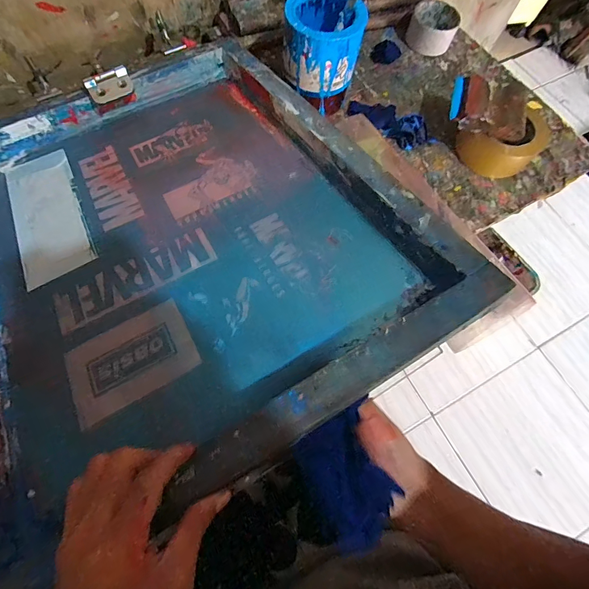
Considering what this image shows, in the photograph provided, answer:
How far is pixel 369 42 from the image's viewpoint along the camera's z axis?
0.655 m

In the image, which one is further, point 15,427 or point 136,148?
point 136,148

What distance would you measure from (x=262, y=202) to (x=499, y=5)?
3.583 ft

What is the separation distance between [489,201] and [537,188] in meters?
0.081

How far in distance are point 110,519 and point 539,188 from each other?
0.656 metres

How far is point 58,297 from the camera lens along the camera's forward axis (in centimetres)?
37.8

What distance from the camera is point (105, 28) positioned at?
549mm

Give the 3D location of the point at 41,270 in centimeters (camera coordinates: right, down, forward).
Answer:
(-28.0, -2.8, 39.2)

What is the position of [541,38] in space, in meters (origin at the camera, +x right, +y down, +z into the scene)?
(1.090, -1.145, 1.610)

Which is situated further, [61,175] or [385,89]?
[385,89]

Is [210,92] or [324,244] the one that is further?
[210,92]

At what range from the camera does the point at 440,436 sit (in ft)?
3.437

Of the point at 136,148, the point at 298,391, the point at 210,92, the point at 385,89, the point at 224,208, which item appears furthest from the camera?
the point at 385,89

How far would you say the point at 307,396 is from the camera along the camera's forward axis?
0.287 metres

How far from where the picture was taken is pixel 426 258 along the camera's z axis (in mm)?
363

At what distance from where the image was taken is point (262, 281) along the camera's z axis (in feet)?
1.241

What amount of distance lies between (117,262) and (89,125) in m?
0.272

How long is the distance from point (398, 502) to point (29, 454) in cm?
31.0

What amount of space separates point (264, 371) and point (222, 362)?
0.040 m

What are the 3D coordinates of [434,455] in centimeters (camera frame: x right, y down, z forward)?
(35.9, 41.1, 103.1)

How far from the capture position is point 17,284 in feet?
1.277

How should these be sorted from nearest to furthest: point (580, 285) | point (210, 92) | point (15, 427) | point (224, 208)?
point (15, 427) → point (224, 208) → point (210, 92) → point (580, 285)

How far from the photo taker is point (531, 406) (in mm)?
1131
